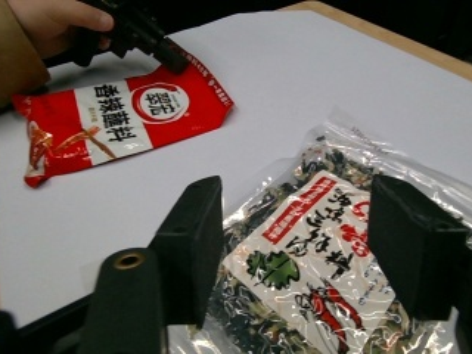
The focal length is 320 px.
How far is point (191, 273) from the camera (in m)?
0.072
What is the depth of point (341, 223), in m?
0.234
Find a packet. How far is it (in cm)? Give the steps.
Pixel: (95, 124)
Endpoints: (30, 139), (215, 79)
Span in the image = √((215 − 30)² + (139 − 79)²) = 194 px
Physical span ≈ 20.0 cm
Depth = focal length × physical span / span in the image = 320 × 20.0 / 194 = 33.0 cm
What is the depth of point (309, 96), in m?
0.377
